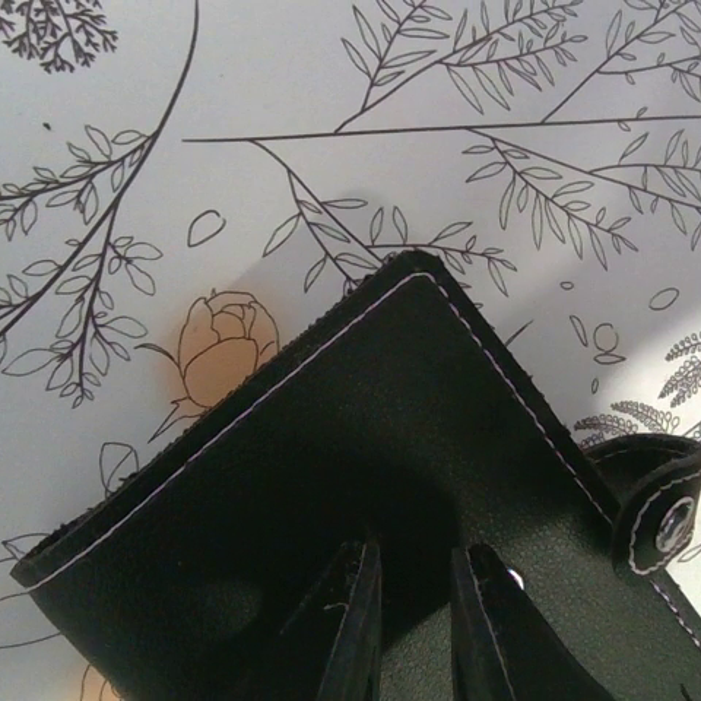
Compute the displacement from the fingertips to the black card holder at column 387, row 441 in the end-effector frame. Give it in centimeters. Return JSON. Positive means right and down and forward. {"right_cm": -0.5, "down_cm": -1.9, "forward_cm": 0.7}
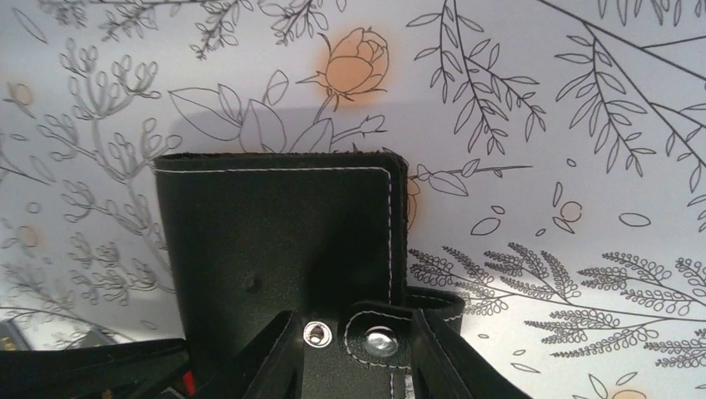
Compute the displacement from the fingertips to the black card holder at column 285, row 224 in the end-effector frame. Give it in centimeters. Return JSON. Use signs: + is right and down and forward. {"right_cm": -2.2, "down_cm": -2.3, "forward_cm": 1.6}
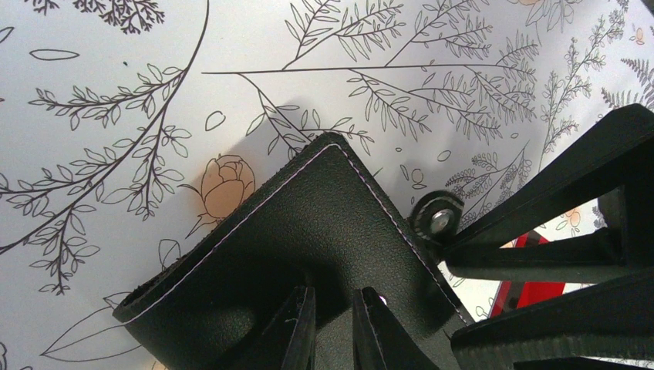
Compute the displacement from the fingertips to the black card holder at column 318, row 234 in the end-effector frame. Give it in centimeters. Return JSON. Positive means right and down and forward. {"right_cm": -0.5, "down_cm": -1.9, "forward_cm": 0.8}
